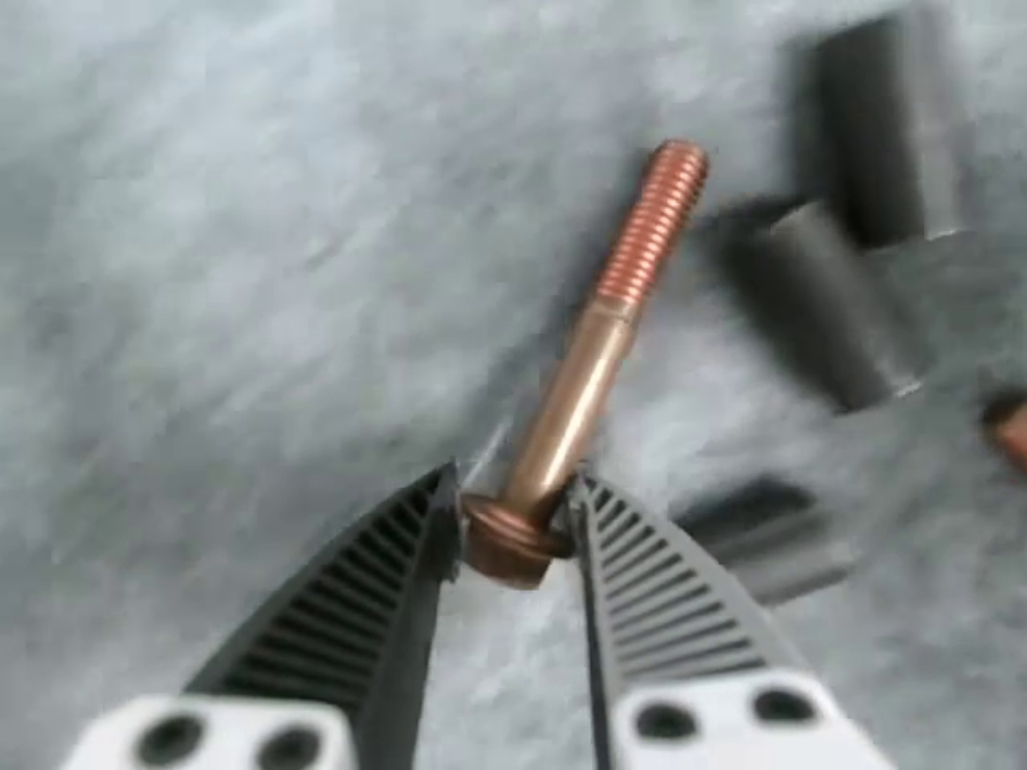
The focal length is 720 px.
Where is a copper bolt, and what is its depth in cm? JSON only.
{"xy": [511, 544], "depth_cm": 11.9}
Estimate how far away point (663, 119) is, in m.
0.128
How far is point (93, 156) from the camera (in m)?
0.138
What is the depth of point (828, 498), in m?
0.141
